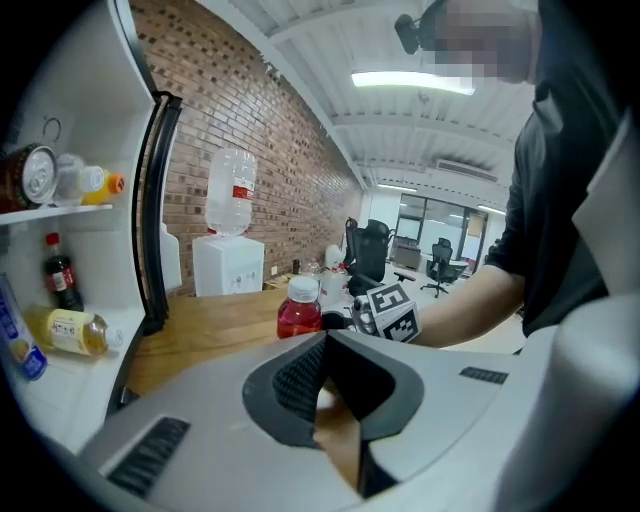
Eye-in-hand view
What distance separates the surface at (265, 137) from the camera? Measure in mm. Measured from the camera, the surface at (265, 137) is 1120 millimetres away.
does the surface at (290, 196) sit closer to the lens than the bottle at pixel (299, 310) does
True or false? False
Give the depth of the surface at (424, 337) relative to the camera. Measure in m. The z-distance from the camera to the surface at (424, 337) is 0.200 metres.
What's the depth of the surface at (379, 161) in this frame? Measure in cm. From where the picture was taken, the surface at (379, 161) is about 330.9 centimetres away.
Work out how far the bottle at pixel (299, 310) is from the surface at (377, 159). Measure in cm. Straight-line distance, the bottle at pixel (299, 310) to the surface at (377, 159): 425.1 centimetres.
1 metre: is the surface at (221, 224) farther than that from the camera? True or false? False
